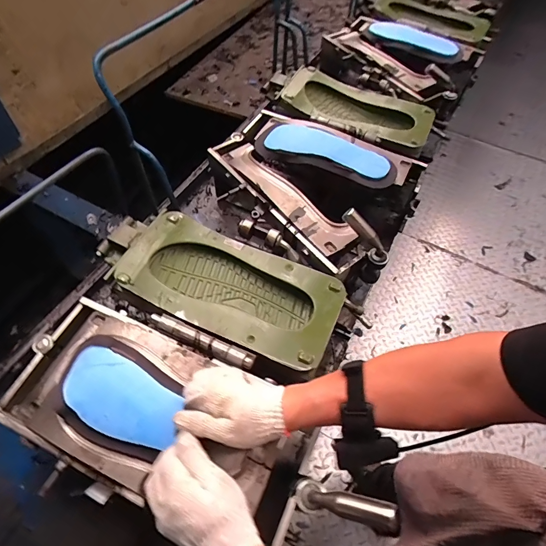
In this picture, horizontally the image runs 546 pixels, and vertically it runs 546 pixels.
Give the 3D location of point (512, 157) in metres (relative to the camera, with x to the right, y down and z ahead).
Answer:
(1.510, -0.729, 2.307)

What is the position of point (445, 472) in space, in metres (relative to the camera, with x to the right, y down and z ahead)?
(0.298, 0.346, 0.628)

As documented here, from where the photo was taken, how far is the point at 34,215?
120.6 centimetres

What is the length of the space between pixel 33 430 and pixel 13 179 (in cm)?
87.3

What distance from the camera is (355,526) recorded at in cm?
108.0

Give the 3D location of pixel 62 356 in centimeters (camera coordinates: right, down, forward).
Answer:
(-29.8, 11.8, 50.1)

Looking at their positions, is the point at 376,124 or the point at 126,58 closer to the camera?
the point at 376,124

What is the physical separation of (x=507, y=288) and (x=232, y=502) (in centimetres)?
174.0

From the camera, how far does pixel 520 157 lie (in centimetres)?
227.9

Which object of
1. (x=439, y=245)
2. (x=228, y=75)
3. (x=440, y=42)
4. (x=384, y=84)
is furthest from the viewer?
(x=439, y=245)

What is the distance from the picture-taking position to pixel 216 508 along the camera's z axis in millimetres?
339

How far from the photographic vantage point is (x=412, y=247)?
1807 mm

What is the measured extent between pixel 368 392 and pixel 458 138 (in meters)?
2.35

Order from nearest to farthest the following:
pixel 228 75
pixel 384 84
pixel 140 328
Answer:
1. pixel 140 328
2. pixel 384 84
3. pixel 228 75

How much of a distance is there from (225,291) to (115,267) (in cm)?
17.8

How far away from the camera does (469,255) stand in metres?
1.77

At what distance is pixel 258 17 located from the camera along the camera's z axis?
171.7 centimetres

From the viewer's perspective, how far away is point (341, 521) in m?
1.08

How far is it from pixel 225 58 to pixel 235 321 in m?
1.44

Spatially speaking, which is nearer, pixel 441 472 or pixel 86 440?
pixel 86 440

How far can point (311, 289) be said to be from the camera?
0.57 meters

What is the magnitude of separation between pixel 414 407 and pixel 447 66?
3.658 ft

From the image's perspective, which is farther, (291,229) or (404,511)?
(404,511)
